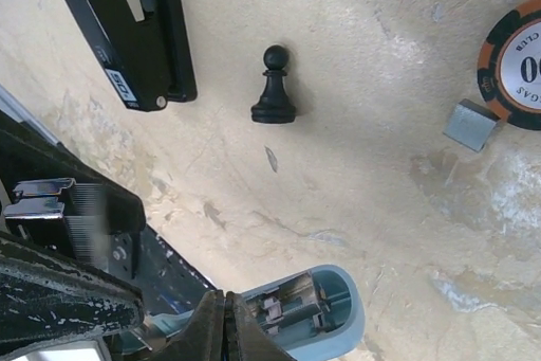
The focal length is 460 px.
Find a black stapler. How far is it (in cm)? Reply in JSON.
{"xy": [132, 22], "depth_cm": 22.9}
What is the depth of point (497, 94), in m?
0.150
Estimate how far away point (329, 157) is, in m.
0.216
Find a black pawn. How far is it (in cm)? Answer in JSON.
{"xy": [272, 111], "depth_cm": 20.7}
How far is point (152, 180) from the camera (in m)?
0.349
